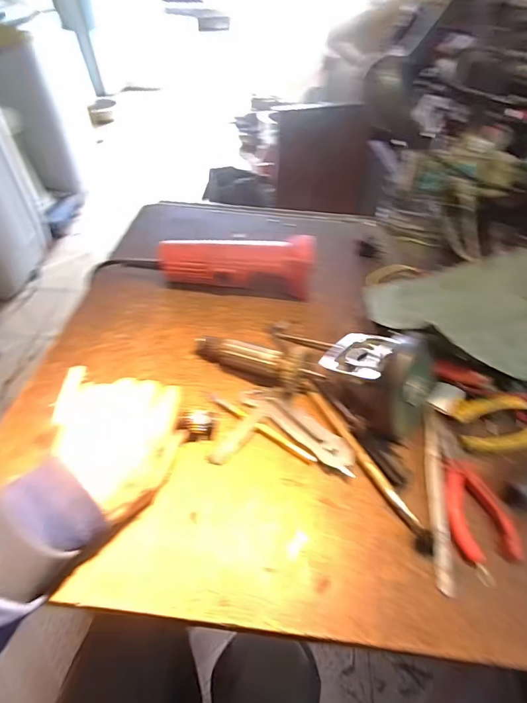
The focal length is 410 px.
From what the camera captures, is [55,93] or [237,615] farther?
[55,93]

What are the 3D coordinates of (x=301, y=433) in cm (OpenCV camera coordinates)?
(3.8, 8.3, 41.7)

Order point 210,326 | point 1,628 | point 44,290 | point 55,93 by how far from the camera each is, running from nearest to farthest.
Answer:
point 1,628 → point 210,326 → point 44,290 → point 55,93

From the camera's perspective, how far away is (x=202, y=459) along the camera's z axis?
397mm

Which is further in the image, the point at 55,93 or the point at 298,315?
the point at 55,93

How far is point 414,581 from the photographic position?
1.101ft

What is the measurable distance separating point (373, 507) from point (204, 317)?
299 mm

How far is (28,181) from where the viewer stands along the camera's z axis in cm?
177.9

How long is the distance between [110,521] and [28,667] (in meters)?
0.869

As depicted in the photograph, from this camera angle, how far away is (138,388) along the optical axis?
1.249ft

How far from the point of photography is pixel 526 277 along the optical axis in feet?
1.638

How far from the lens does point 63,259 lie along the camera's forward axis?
190.2 cm

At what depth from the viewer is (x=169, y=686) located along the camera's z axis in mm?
555

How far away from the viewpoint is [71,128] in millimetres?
2186

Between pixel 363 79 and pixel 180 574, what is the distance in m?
1.684

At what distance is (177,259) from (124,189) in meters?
2.306

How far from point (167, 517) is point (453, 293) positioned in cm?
42.8

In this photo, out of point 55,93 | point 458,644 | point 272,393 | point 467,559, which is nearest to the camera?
point 458,644

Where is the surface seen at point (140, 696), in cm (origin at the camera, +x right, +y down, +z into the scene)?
(-16.0, 44.8, 53.7)

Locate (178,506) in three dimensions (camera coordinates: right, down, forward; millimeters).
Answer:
(-75, 138, 366)

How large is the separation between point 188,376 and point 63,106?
227.8 centimetres

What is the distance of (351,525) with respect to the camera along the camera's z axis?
0.362 meters

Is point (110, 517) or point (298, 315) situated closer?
point (110, 517)
